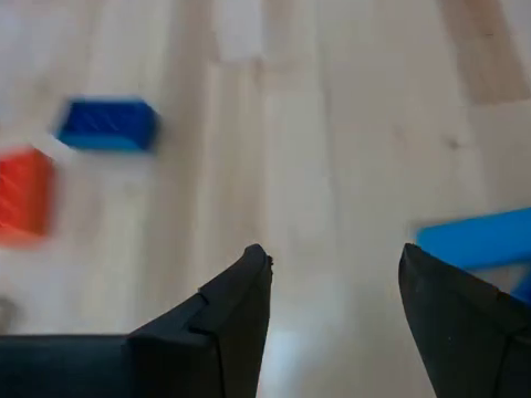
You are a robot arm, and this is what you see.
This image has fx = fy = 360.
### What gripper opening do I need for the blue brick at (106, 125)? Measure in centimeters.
3.6 cm

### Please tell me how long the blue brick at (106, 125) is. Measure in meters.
0.069 m

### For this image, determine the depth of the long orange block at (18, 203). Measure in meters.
0.235 m

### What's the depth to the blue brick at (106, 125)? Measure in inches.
9.9 in

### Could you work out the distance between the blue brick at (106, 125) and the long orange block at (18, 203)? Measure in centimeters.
7.7 cm

